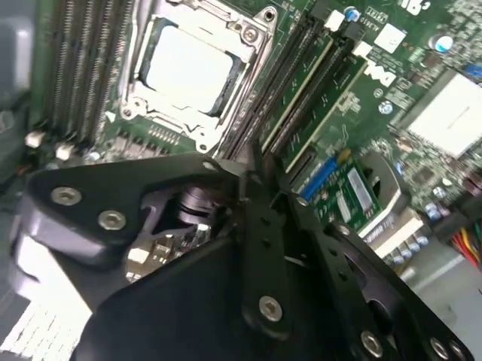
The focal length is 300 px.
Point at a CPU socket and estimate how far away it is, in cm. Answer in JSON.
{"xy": [203, 54], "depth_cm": 17.0}
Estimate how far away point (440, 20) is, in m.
0.162
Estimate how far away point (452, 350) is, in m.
0.079
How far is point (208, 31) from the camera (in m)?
0.164
